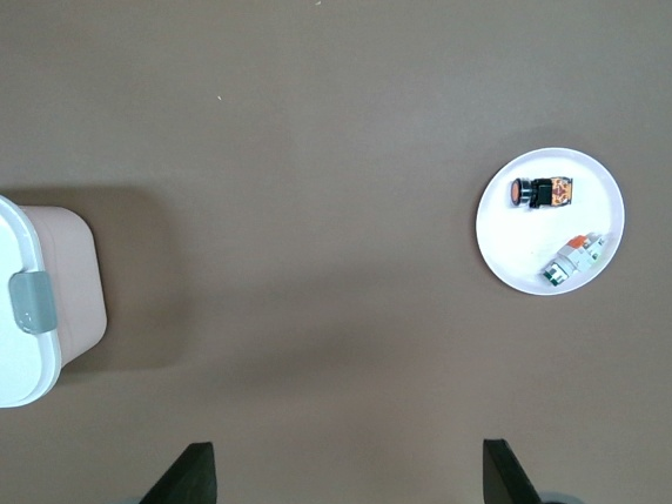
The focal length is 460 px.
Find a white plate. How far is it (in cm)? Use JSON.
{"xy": [521, 240], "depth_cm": 59.0}
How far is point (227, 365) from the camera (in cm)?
64.2
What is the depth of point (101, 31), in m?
0.561
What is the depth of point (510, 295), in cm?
60.9
